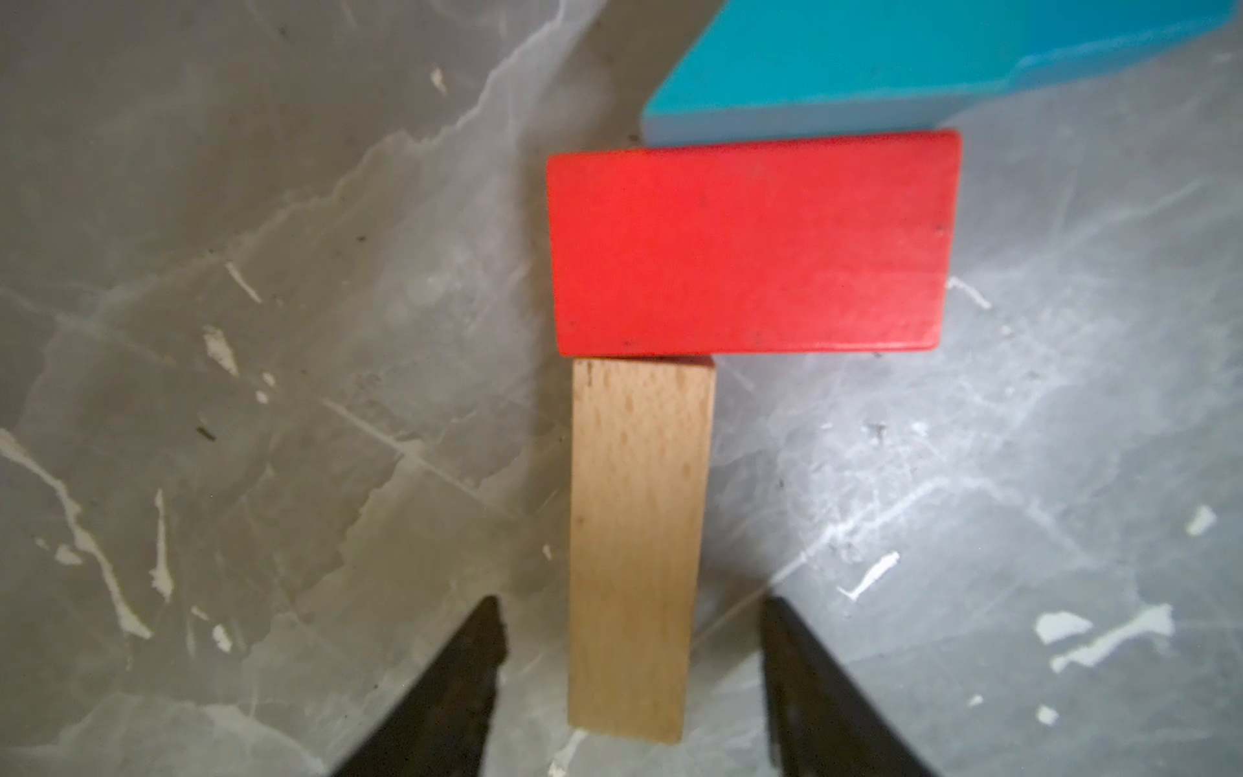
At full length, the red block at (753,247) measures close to 6 cm.
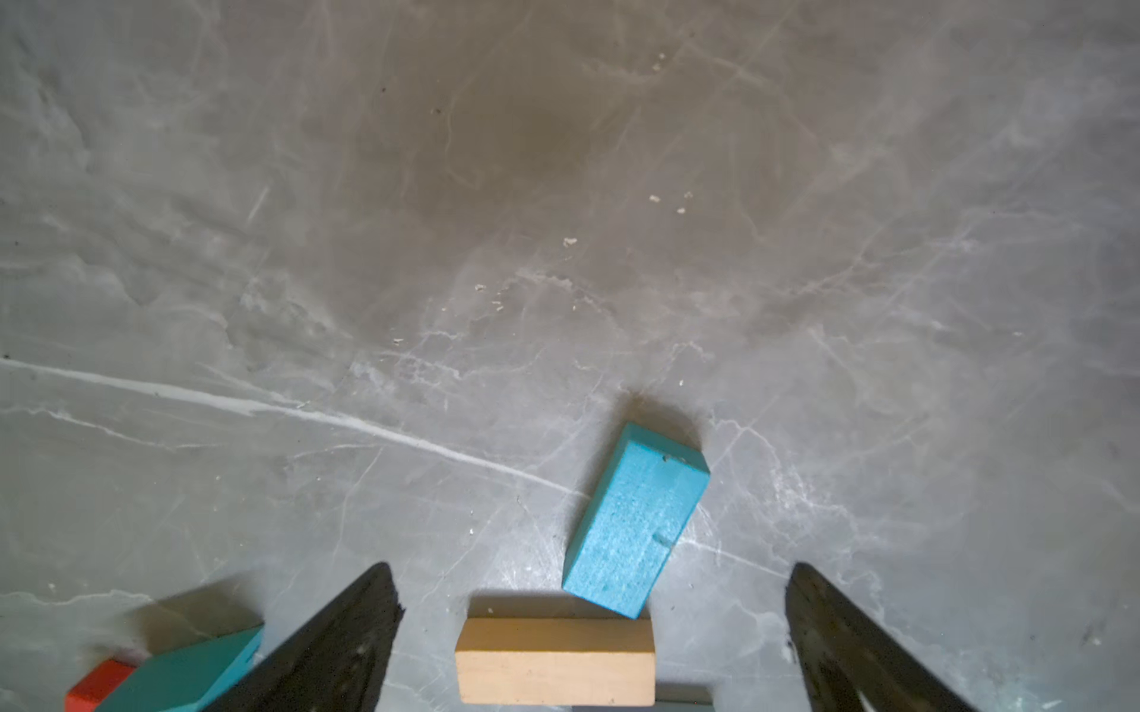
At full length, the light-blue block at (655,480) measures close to 6 cm.
